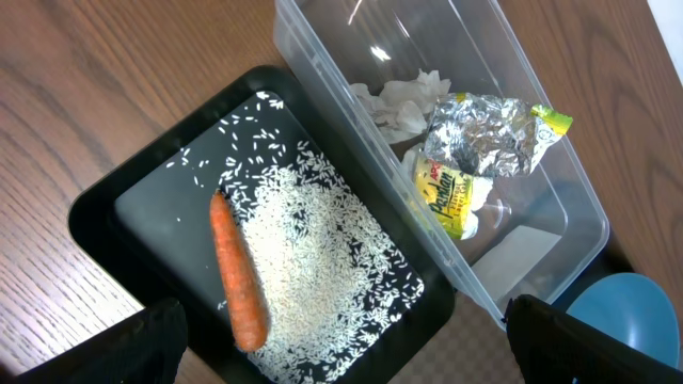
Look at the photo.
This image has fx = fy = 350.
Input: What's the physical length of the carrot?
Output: 12.8 cm
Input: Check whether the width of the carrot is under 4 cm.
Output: Yes
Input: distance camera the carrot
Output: 27.2 cm
